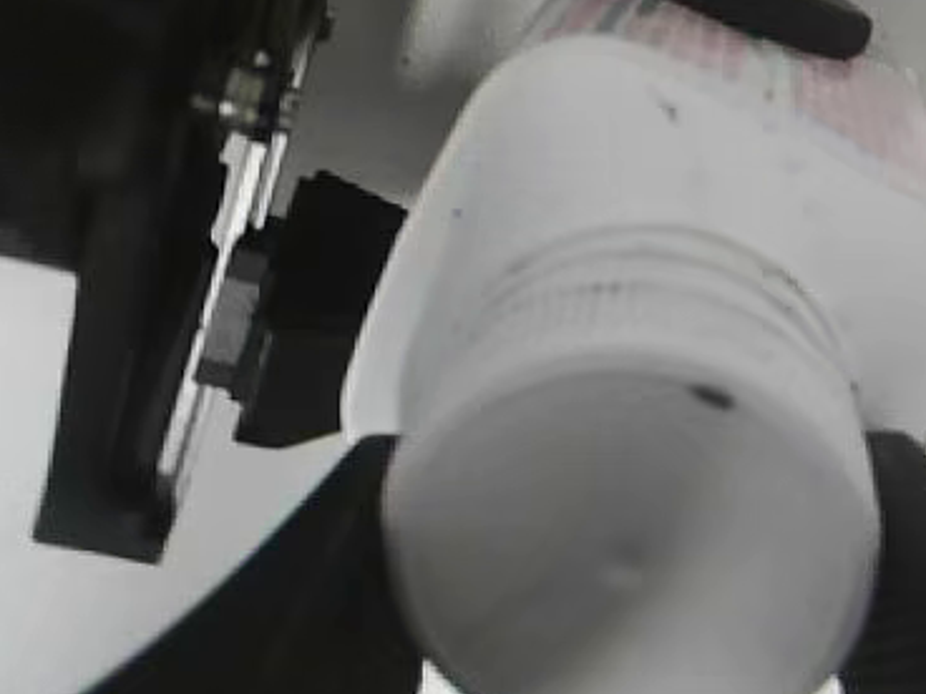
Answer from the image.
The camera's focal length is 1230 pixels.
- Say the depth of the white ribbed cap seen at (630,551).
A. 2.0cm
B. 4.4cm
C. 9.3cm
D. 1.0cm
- C. 9.3cm
